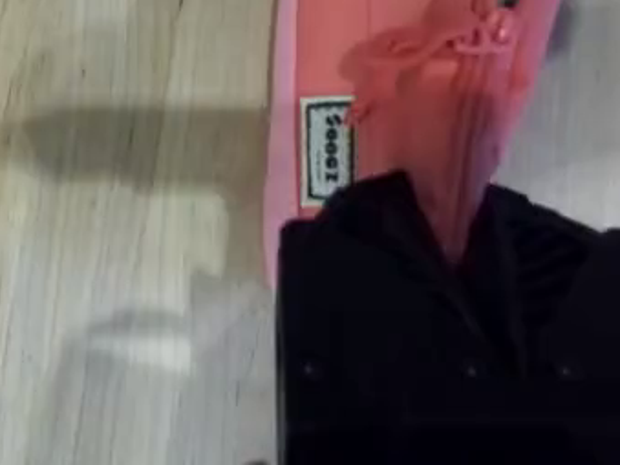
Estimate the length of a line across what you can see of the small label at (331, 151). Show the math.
Real span: about 1.6 cm
Edges: (300, 151), (353, 151)
Span in the image = 353 - 300 = 53 px
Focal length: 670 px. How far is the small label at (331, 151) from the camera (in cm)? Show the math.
Depth = focal length * real span / span in the image = 670 * 1.6 / 53 = 20.2 cm
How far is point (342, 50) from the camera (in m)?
0.202
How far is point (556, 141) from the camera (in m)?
0.273
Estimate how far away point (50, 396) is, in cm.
25.0
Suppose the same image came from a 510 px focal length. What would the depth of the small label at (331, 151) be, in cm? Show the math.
Depth = focal length * real span / span in the image = 510 * 1.6 / 53 = 15.4 cm
